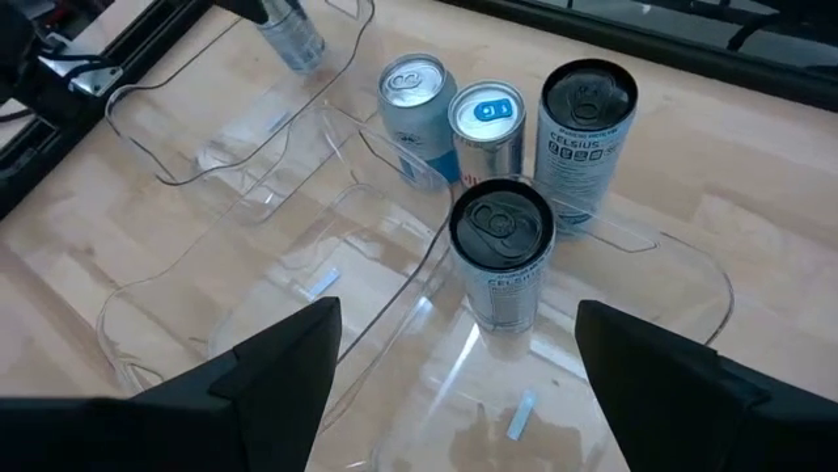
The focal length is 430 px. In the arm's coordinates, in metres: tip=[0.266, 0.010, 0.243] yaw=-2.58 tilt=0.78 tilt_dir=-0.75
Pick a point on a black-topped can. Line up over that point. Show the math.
Black-topped can: at (502, 227)
Spot straight below the gripper: (513, 381)
Offset right in the image ~ 0.007 m (measured parallel to the ground, though from here the point appears left of the landing spot)
Offset up in the image ~ 0.068 m
Image right, in the arm's axes = (cos(yaw), sin(yaw)) = (cos(-2.58), sin(-2.58)) = (-0.846, -0.533)
Image up, in the arm's axes = (-sin(yaw), cos(yaw)) = (0.533, -0.846)
Move = offset right * image right + offset up * image up = 0.007 * (-0.846, -0.533) + 0.068 * (0.533, -0.846) = (0.030, -0.061) m
Target = tip + move = (0.266, 0.010) + (0.030, -0.061) = (0.296, -0.051) m
Distance to move = sqrt(0.030**2 + (-0.061)**2) = 0.068 m
Already lined up (within 0.02 m)? 0.068 >= 0.02, so no
